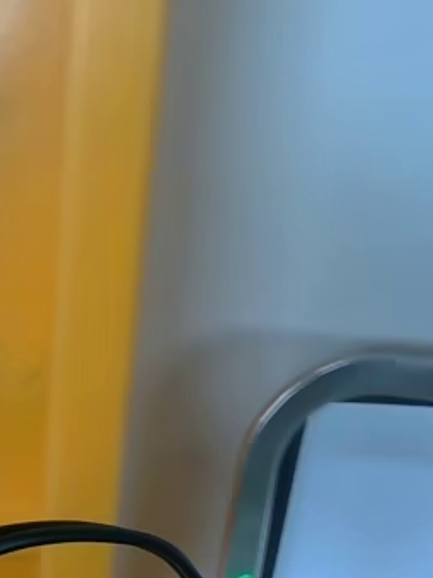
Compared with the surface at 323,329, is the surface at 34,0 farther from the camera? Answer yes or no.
no
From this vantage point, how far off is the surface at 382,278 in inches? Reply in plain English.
8.5 inches from the camera.
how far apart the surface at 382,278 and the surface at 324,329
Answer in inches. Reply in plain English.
The distance is about 1.0 inches.
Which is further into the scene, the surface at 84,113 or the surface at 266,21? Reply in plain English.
That would be the surface at 266,21.
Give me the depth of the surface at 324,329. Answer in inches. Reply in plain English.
8.6 inches or so.
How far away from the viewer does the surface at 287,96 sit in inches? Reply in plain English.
Approximately 7.9 inches.
